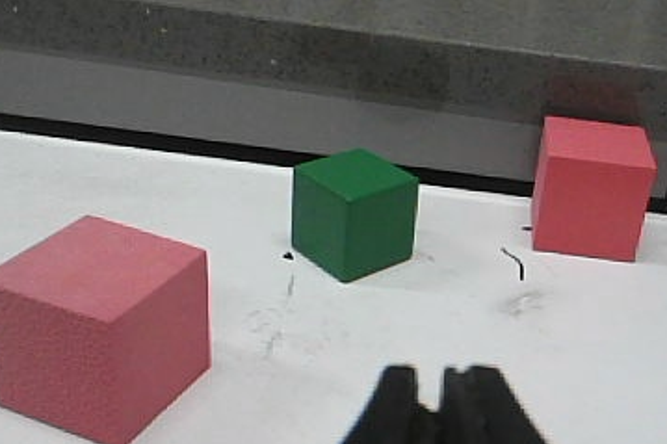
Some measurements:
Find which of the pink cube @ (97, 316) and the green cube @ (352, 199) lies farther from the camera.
The green cube
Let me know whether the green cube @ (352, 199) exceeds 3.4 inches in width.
No
